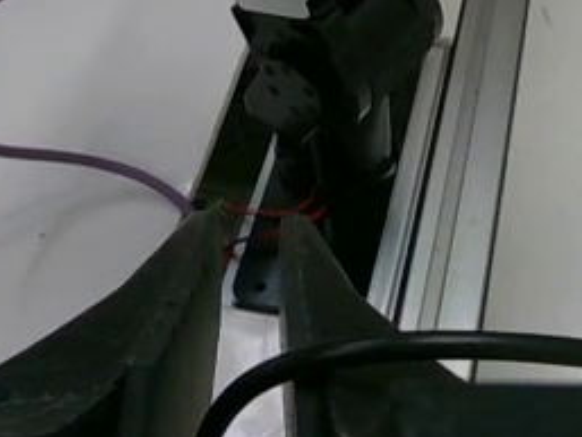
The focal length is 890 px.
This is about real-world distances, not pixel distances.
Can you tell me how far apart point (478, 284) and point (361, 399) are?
0.39m

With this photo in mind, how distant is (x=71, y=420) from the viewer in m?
0.06

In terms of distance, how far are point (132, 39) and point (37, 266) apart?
0.18 metres

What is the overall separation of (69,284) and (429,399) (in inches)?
18.55

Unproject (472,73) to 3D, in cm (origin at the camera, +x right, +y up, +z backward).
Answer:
(11.1, 9.0, -54.3)

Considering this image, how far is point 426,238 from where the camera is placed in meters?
0.48

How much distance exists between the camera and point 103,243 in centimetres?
50.0

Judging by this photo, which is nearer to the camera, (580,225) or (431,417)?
(431,417)

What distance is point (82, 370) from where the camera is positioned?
0.08 meters

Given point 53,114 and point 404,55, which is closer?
point 404,55

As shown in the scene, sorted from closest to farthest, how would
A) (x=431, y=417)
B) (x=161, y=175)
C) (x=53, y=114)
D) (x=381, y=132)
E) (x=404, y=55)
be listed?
(x=431, y=417) → (x=404, y=55) → (x=381, y=132) → (x=161, y=175) → (x=53, y=114)

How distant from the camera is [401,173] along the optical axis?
19.71 inches

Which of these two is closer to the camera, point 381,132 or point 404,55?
point 404,55

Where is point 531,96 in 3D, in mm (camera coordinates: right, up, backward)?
(140, 72, -516)

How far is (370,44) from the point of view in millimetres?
383

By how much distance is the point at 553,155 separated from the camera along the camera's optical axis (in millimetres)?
490

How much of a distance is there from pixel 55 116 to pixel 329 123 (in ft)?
0.74

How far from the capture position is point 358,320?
3.89 inches

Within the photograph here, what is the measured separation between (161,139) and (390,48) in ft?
0.63

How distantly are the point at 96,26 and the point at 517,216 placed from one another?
0.32 m

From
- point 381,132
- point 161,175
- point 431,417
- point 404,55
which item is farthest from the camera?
point 161,175

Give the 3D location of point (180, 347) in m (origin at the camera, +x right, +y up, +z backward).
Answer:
(-0.012, -0.014, -0.098)

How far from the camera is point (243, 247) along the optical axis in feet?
1.58
